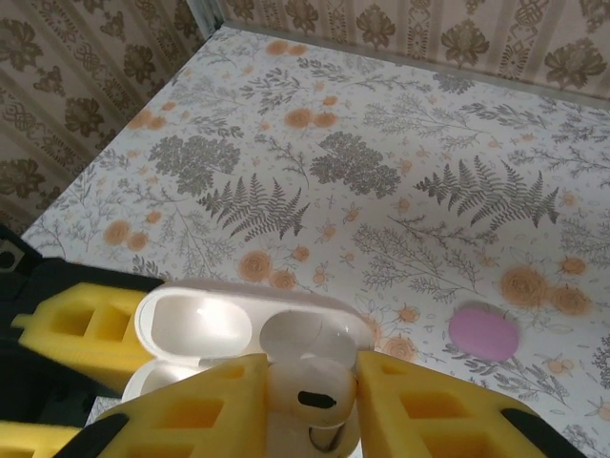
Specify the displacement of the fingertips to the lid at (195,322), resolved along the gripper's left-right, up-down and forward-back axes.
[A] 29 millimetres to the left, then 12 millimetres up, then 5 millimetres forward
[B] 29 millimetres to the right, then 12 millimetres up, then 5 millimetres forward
A

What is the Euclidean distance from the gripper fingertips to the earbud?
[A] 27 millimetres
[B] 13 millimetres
B

